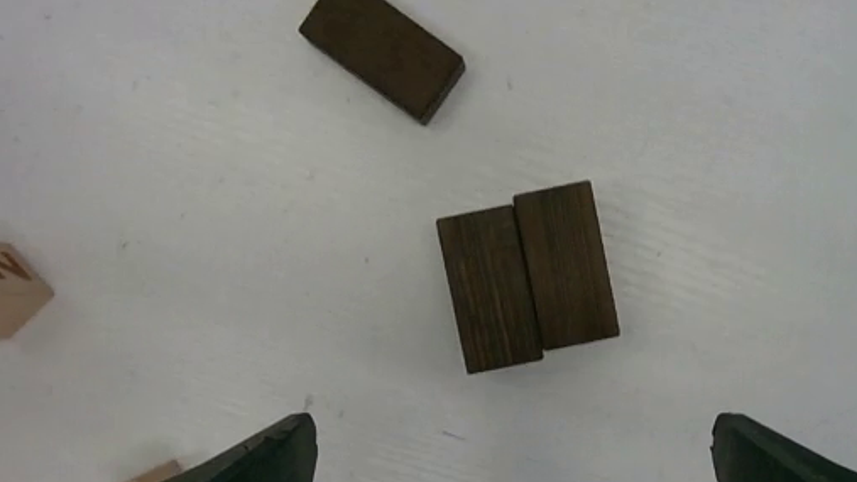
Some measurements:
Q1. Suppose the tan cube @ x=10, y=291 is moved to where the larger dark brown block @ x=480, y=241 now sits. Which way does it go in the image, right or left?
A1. Right

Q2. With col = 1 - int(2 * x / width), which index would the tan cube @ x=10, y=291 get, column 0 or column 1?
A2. Column 1

